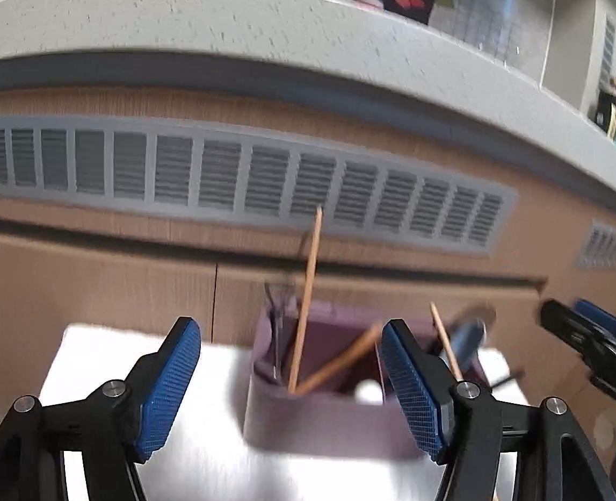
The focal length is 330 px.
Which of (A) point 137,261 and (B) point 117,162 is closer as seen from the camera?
(B) point 117,162

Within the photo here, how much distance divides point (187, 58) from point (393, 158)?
7.17 inches

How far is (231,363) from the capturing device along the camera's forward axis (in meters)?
0.32

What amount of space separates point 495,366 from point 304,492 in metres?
0.32

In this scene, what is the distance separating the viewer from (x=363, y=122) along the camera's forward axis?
244 millimetres

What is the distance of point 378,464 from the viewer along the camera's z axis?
0.25 meters

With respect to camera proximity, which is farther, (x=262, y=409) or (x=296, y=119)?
(x=296, y=119)

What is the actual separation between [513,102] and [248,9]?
0.734 ft

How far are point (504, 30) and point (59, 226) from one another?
1120 mm

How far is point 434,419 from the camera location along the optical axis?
0.234ft

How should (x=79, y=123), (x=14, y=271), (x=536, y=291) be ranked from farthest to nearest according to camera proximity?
(x=536, y=291)
(x=14, y=271)
(x=79, y=123)

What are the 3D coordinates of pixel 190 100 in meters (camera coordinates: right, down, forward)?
(-0.086, -0.110, 0.215)

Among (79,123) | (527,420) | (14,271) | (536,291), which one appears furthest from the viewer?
(536,291)

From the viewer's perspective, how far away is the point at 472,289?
372 millimetres

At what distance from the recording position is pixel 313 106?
0.23 metres

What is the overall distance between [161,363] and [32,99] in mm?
263

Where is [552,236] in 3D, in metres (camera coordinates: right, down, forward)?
(0.321, -0.014, 0.344)

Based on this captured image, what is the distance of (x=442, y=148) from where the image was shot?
0.866 ft

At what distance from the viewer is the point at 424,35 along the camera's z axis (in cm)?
18.9

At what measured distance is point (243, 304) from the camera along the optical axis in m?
0.32

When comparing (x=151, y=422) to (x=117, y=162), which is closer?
(x=151, y=422)

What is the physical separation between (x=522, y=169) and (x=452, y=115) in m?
0.11

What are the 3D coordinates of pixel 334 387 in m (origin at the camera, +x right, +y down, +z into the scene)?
(0.026, 0.127, 0.288)
